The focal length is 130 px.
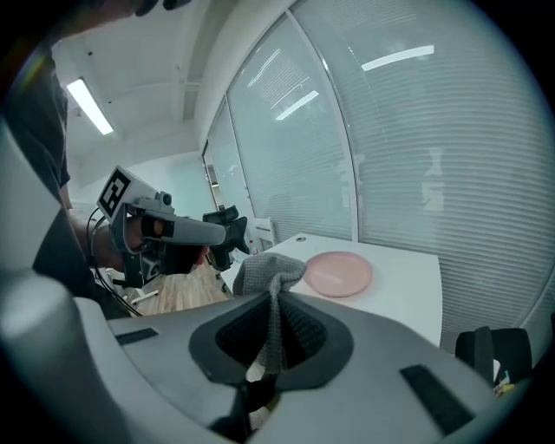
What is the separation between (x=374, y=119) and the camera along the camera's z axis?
0.368 m

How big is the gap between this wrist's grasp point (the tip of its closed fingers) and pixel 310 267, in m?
0.424

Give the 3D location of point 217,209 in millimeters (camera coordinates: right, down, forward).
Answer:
(-1329, -314, 2702)

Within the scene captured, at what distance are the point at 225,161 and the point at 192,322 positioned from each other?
1.791m

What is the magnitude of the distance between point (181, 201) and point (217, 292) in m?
1.977

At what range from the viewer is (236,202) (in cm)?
161.6

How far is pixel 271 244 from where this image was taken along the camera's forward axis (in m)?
1.242

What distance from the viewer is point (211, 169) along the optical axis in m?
2.453

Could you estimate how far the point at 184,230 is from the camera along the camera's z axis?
5.01 inches

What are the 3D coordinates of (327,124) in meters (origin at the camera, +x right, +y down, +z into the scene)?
(0.239, -0.483, 0.525)

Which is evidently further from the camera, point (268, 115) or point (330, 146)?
point (268, 115)

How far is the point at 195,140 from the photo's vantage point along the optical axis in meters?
2.292

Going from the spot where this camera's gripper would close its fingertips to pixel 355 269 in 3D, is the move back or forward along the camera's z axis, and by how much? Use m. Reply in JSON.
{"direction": "forward", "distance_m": 0.307}

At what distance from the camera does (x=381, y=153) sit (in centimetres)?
40.6

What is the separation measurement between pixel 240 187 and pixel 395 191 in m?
1.339

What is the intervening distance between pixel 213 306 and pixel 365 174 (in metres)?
0.650

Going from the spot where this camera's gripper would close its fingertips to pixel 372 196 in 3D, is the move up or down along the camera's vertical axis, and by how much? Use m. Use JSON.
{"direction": "up", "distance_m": 0.173}

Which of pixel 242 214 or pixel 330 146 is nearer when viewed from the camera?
pixel 330 146

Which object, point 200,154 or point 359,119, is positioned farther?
point 200,154

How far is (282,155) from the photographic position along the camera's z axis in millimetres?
815

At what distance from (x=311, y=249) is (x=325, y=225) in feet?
0.649

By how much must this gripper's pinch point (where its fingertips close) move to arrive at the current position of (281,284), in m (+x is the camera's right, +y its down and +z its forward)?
(0.010, 0.000, 0.001)

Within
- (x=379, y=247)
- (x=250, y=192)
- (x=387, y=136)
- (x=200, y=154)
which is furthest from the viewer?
(x=200, y=154)

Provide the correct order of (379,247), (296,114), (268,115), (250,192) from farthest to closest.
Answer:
(250,192) > (268,115) > (296,114) > (379,247)

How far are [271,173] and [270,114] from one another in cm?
42.8

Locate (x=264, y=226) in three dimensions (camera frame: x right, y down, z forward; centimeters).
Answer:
(-12.4, 2.8, 122.4)

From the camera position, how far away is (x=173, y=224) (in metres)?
0.120
